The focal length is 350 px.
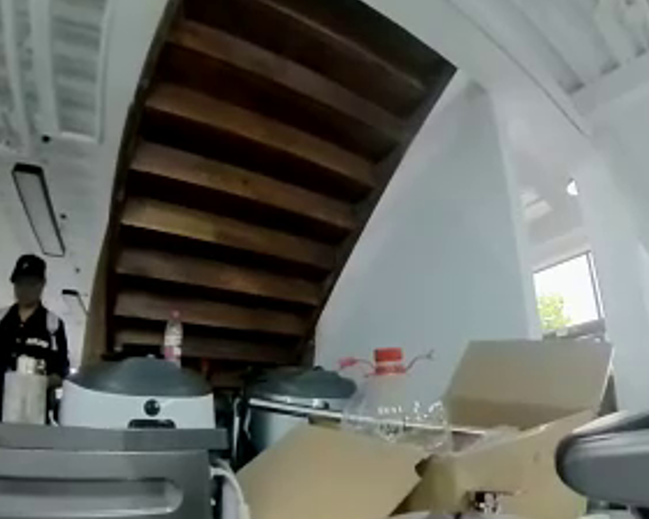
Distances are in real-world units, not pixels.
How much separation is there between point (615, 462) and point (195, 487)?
50.7 cm

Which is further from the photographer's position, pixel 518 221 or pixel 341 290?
pixel 341 290

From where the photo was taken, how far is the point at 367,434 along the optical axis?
63.3 cm

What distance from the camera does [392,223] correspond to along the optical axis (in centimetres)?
197.6

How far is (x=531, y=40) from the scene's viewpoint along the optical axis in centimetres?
149.5

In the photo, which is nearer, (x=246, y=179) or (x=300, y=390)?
(x=300, y=390)

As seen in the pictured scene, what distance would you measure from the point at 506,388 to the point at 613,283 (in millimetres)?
1133

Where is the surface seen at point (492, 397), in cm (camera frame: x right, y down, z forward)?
(52.2, 43.5, 96.2)

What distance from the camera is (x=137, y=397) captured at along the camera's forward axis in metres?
1.07

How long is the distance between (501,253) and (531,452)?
885mm

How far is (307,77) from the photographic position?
1.66m

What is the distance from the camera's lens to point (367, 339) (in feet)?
6.39

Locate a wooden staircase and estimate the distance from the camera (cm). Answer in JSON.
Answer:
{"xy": [258, 195], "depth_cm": 186.3}

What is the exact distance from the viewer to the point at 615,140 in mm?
1858

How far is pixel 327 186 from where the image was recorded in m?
2.00

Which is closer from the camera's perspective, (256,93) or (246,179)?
(256,93)

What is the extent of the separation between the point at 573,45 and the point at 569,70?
174 millimetres

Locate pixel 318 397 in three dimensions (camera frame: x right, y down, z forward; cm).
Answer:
(-4.6, 58.6, 146.5)
